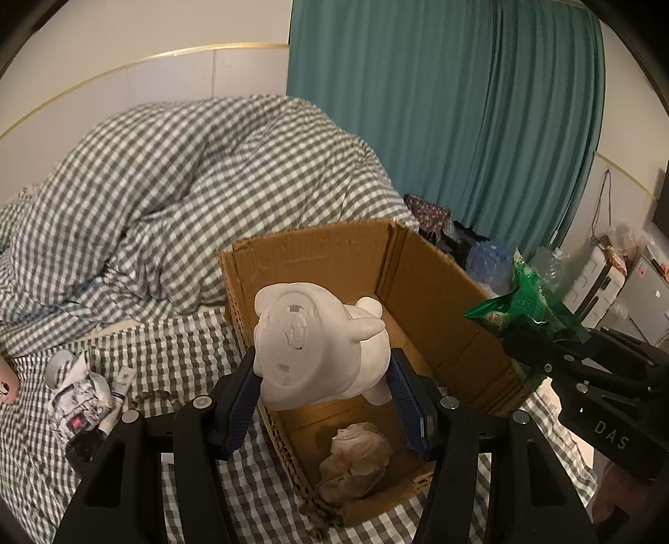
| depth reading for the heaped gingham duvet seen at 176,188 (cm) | 30.4 |
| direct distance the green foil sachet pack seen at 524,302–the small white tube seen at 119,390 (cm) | 44.5 |
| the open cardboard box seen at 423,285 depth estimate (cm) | 31.1 |
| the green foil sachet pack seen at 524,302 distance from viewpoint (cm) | 12.0 |
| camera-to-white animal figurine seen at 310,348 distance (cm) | 7.5 |
